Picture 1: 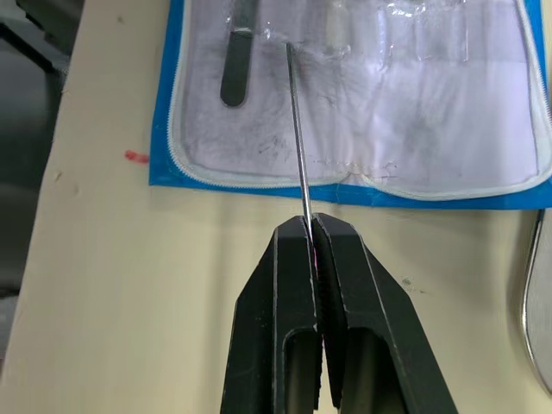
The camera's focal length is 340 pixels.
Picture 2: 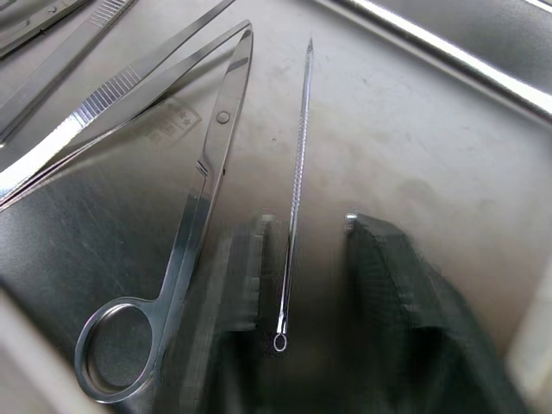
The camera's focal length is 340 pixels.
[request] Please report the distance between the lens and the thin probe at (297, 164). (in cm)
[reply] 11.6 centimeters, roughly.
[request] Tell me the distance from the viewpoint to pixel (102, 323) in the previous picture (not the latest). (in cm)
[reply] Estimated at 13.7 centimeters.
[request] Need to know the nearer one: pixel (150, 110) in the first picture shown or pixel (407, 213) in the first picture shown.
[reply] Pixel (150, 110) in the first picture shown is the nearer one.
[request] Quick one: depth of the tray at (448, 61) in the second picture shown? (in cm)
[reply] 13.2 centimeters from the camera.
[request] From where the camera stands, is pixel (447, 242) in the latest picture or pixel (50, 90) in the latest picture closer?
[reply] Pixel (447, 242) in the latest picture is nearer.
